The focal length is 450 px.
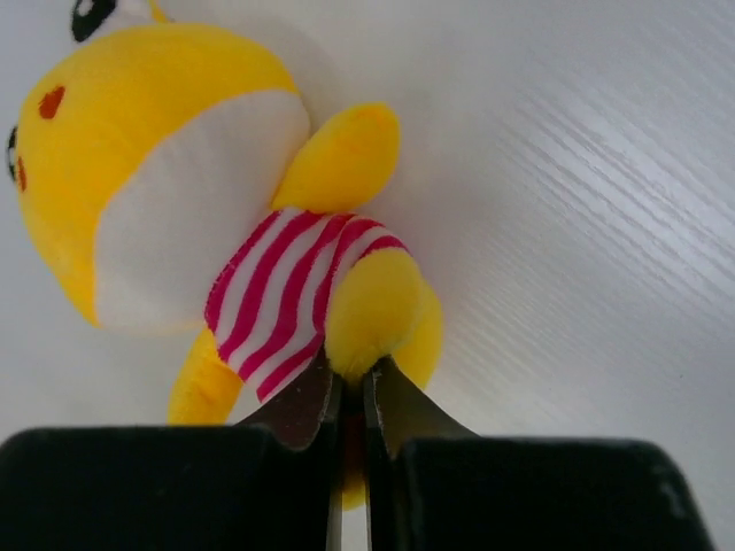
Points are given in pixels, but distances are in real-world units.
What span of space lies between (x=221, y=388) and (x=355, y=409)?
10.5cm

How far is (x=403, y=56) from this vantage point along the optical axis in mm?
179

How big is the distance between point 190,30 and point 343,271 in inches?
3.63

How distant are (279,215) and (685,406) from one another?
0.556ft

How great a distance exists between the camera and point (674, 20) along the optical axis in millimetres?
151

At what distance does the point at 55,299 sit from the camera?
0.253 m

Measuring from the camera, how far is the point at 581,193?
16.9 cm

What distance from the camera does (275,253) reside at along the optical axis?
142 mm

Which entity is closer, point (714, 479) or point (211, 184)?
point (211, 184)

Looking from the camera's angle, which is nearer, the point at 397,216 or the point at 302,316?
the point at 302,316

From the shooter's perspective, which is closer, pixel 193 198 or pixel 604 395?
pixel 193 198

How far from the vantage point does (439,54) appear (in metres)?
0.176

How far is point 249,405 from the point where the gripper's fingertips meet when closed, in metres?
0.062

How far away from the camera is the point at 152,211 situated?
13.9cm

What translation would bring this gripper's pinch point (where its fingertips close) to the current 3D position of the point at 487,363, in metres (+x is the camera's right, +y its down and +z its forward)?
(0.055, 0.015, 0.042)

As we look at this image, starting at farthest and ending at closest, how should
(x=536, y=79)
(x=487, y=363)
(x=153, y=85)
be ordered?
(x=487, y=363), (x=536, y=79), (x=153, y=85)

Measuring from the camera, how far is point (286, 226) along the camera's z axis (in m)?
0.146

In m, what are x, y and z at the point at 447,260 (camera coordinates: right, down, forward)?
(0.033, -0.008, 0.187)

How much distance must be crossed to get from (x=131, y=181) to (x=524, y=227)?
0.459ft

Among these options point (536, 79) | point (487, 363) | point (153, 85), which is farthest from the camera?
point (487, 363)

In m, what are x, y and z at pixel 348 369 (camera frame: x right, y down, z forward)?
(-0.005, 0.021, 0.108)

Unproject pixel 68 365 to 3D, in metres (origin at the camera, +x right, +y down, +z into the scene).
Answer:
(-0.174, 0.050, 0.259)

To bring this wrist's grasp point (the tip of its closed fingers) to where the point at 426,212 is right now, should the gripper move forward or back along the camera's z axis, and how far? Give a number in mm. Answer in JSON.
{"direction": "forward", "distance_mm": 37}

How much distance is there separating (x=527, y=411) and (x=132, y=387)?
0.207 m

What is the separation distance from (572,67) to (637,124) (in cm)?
3.1

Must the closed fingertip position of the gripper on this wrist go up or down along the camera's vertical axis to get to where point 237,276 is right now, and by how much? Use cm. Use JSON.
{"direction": "up", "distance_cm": 2.1}

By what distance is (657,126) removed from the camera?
0.158 meters
